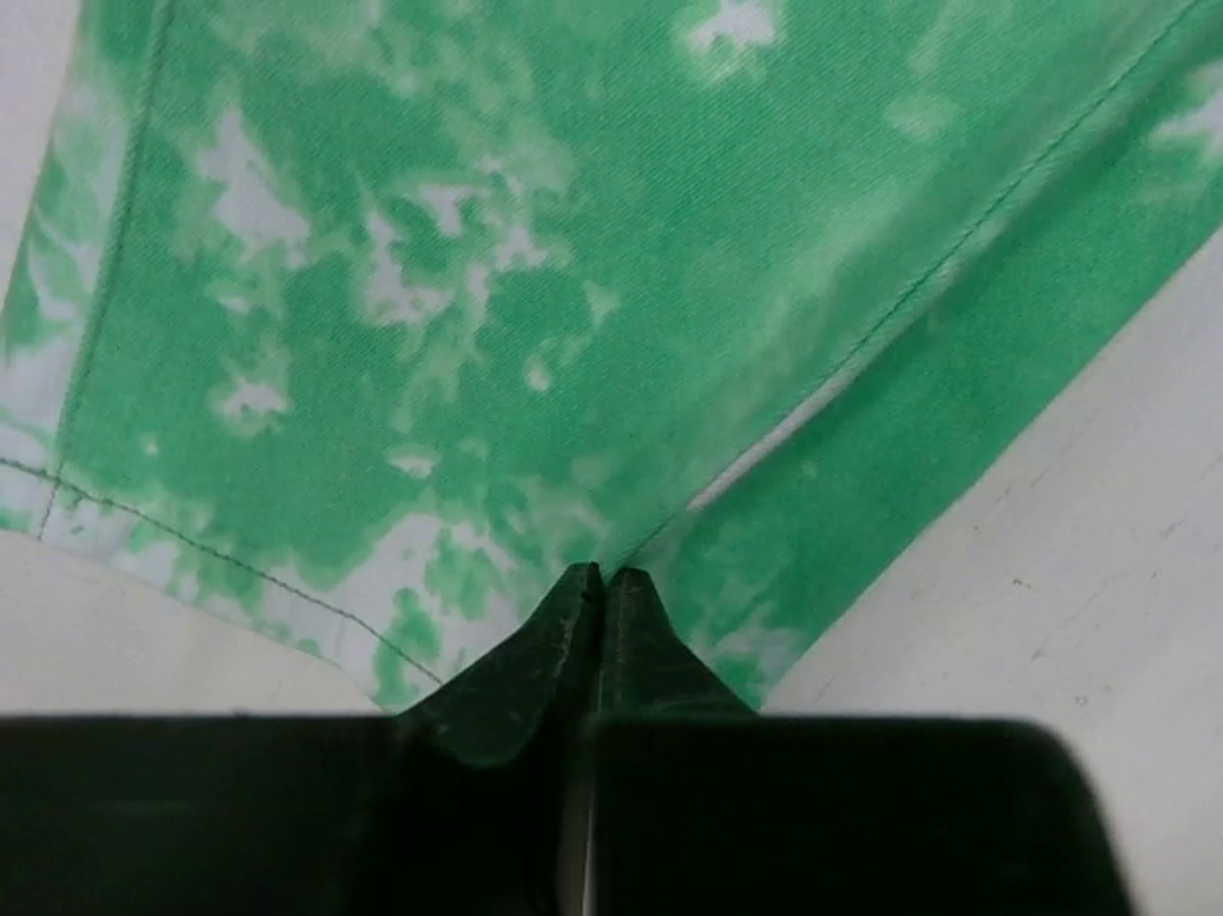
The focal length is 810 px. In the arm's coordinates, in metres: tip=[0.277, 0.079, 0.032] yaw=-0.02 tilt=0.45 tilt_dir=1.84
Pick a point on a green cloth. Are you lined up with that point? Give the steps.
Green cloth: at (416, 305)
Where the gripper would land: (622, 552)
Offset right in the picture ≈ -0.037 m
Offset up in the picture ≈ 0.048 m
Picture right, in the arm's axes = (cos(yaw), sin(yaw)) = (cos(-0.02), sin(-0.02)) = (1.000, -0.020)
Picture up, in the arm's axes = (-sin(yaw), cos(yaw)) = (0.020, 1.000)
Move = offset right × picture right + offset up × picture up = -0.037 × (1.000, -0.020) + 0.048 × (0.020, 1.000) = (-0.036, 0.049) m
Goal = tip + move = (0.277, 0.079) + (-0.036, 0.049) = (0.241, 0.128) m
Distance to move = √((-0.036)² + 0.049²) = 0.061 m
Lined up (within 0.02 m)? 0.061 ≥ 0.02, so no
